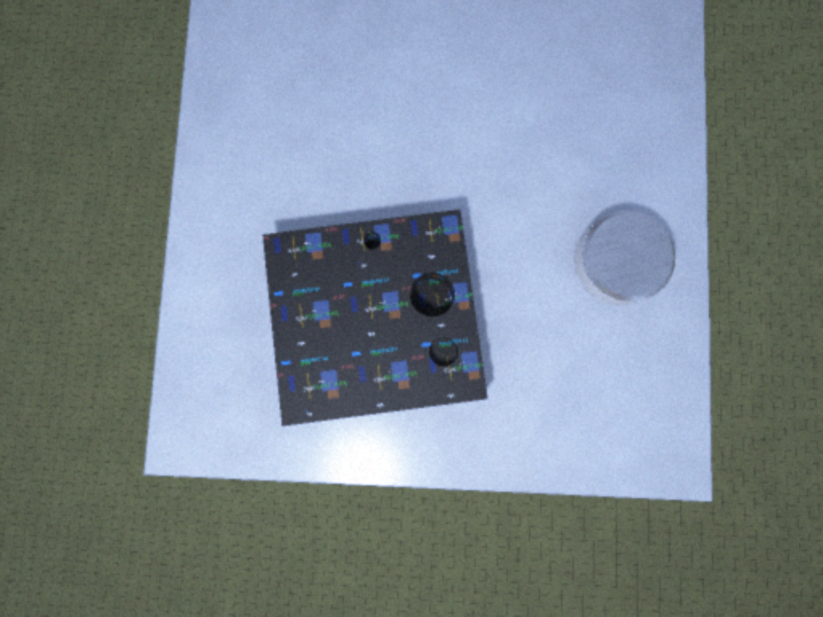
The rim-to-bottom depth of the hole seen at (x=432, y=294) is 4 centimeters.
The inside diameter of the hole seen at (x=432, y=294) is 4 centimeters.
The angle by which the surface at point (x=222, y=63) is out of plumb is 90 degrees.
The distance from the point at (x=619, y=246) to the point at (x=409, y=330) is 21 centimeters.
